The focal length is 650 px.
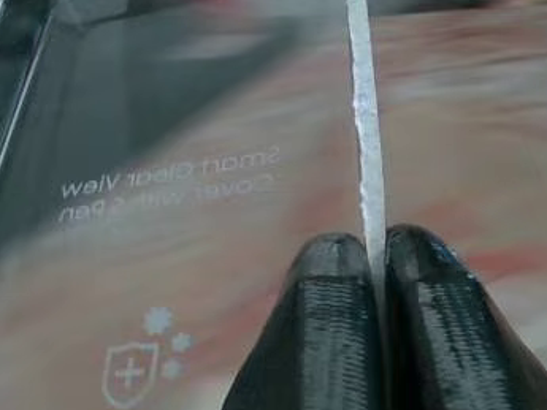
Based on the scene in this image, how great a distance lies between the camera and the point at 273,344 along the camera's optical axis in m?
0.067

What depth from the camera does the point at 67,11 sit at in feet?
0.589

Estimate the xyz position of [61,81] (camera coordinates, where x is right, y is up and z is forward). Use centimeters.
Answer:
(-5.4, 3.1, 16.7)

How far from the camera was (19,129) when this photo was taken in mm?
156

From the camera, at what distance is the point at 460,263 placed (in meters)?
0.079

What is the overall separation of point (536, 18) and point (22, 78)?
30.04 inches

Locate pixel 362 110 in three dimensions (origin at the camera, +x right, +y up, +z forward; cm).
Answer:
(1.5, 1.6, 11.0)

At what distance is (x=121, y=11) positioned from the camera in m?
0.179

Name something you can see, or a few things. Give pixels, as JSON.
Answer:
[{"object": "clear plastic pack", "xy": [153, 127]}]

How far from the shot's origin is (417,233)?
0.284ft

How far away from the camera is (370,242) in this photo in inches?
3.59

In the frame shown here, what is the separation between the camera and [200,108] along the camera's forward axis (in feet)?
0.546
